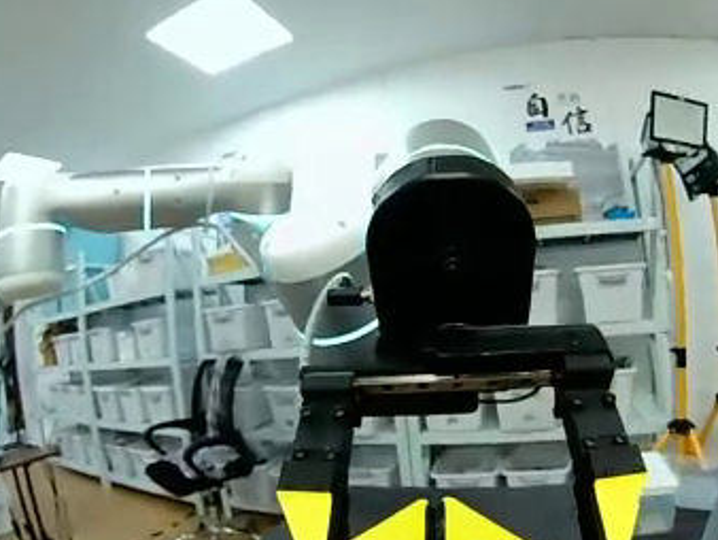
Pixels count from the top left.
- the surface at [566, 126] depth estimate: 219 cm
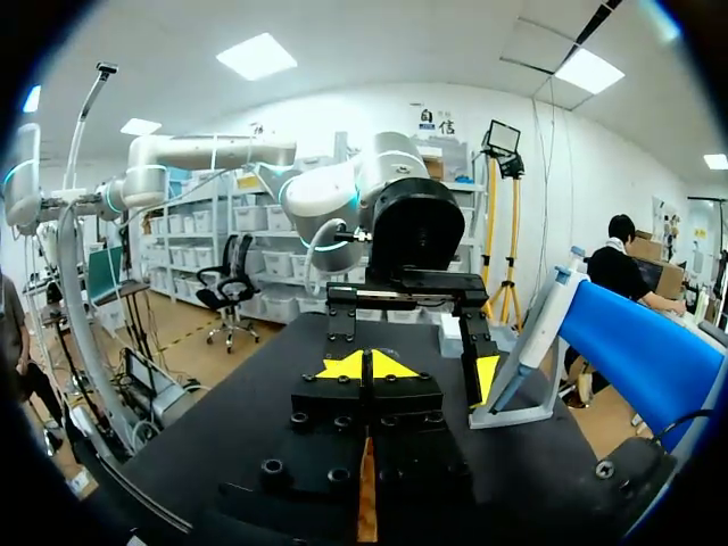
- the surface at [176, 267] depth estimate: 241 cm
